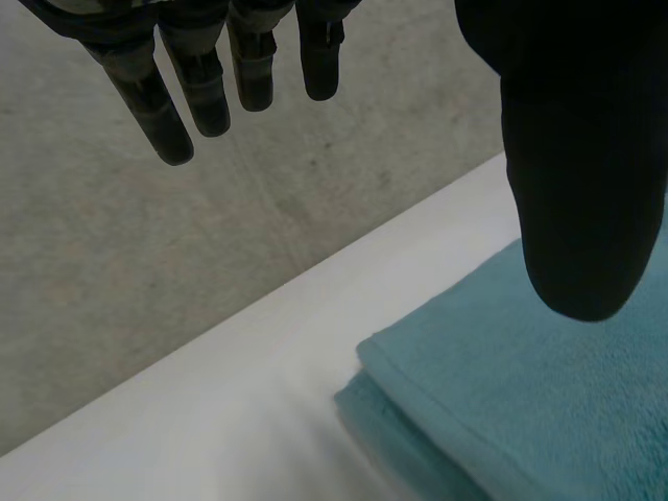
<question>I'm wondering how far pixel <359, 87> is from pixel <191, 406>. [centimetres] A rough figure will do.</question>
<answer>about 56 cm</answer>
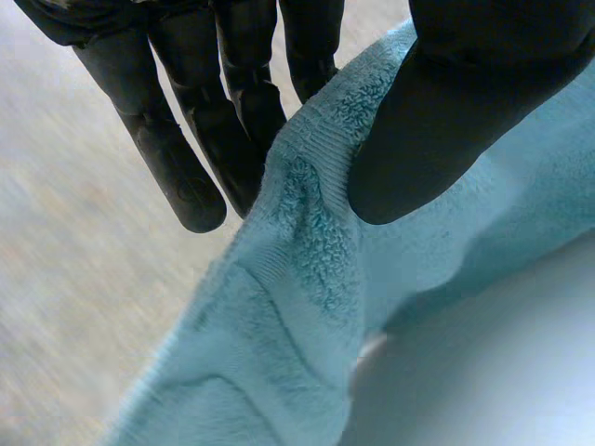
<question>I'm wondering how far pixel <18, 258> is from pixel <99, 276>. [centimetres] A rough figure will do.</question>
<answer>about 11 cm</answer>
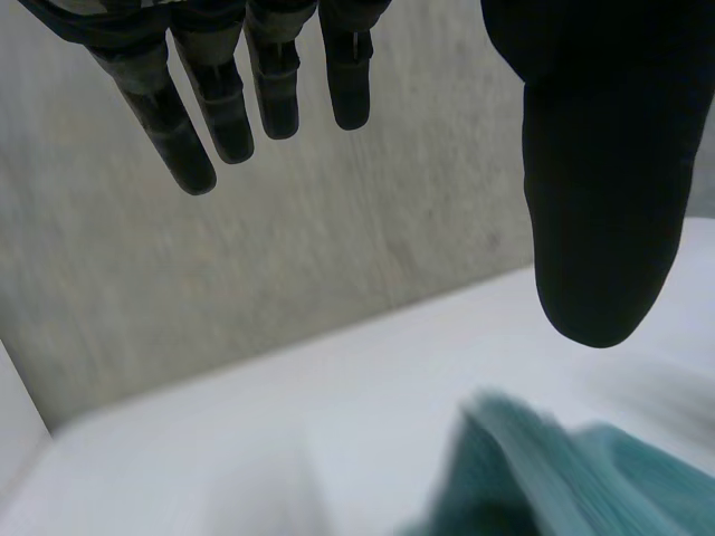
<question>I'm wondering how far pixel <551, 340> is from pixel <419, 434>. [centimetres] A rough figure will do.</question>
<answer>about 24 cm</answer>
